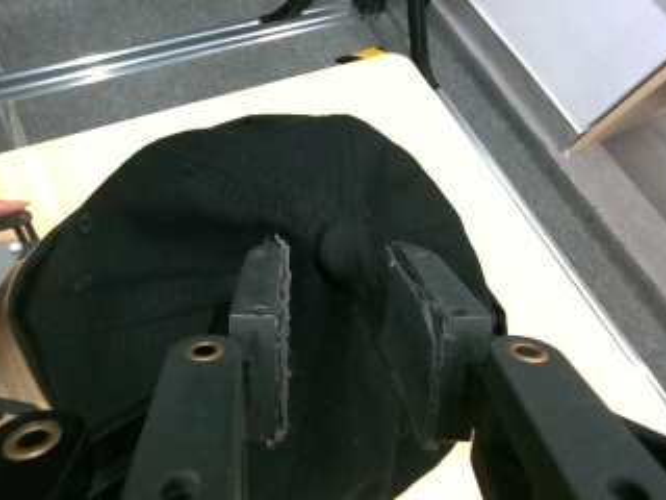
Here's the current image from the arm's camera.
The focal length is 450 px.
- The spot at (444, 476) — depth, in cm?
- Around 36.2 centimetres.
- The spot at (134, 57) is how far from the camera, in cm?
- Roughly 118.7 centimetres from the viewpoint.
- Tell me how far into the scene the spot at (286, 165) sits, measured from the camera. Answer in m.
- The camera is 0.128 metres from the spot at (286, 165).
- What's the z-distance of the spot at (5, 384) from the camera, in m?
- About 0.304 metres from the camera.
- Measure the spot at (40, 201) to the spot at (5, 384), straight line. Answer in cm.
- I'd say 15.1 centimetres.
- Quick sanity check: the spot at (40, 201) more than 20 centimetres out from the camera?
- yes
